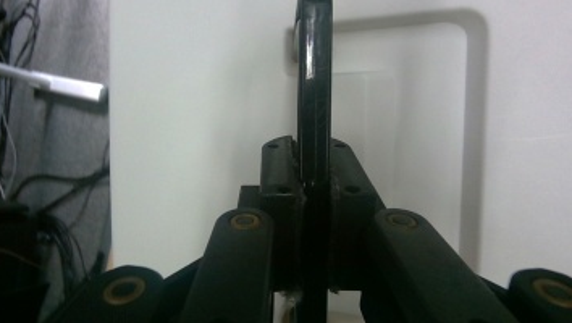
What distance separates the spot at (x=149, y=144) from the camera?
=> About 0.338m.
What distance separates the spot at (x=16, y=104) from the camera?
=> About 1.616m.
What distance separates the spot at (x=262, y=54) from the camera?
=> About 0.295m.
